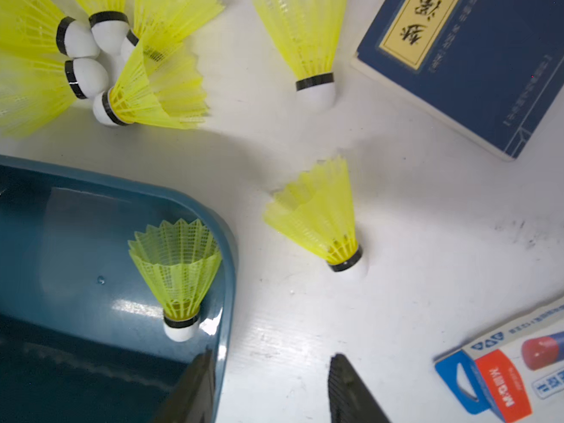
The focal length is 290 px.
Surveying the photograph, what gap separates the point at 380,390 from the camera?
223 mm

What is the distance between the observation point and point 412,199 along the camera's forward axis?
215 mm

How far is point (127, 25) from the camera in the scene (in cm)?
20.7

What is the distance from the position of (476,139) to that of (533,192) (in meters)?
0.052

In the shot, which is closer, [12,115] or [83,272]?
[12,115]

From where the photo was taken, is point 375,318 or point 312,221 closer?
point 312,221

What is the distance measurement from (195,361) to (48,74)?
221 millimetres

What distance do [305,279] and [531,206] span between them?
0.536ft

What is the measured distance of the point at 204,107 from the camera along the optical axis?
0.215 meters

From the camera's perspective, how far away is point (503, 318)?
0.714 feet

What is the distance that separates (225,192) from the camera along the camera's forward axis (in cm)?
21.8

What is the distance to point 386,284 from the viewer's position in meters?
0.219

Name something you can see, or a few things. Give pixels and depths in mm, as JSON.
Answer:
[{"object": "navy book", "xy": [495, 40], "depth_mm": 202}]

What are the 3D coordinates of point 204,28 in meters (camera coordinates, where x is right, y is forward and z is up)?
(-0.059, 0.213, 0.130)

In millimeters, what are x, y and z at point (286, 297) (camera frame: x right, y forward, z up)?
(3, 222, -61)

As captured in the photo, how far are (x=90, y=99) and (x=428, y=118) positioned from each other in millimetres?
260

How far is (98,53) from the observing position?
0.212m
